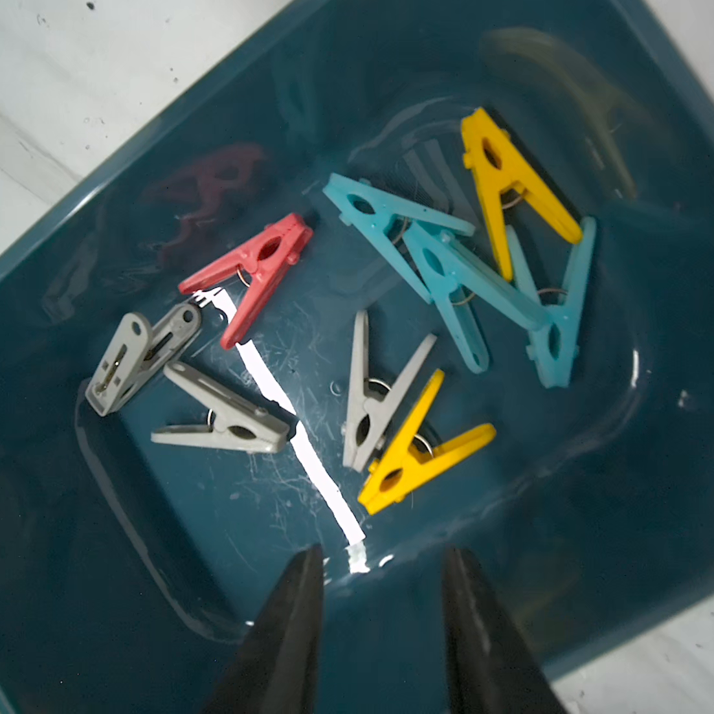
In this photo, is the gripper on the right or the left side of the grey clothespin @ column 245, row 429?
Right
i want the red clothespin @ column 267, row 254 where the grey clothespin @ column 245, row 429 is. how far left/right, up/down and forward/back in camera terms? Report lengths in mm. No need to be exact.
Left: 10 mm, down: 65 mm and forward: 4 mm
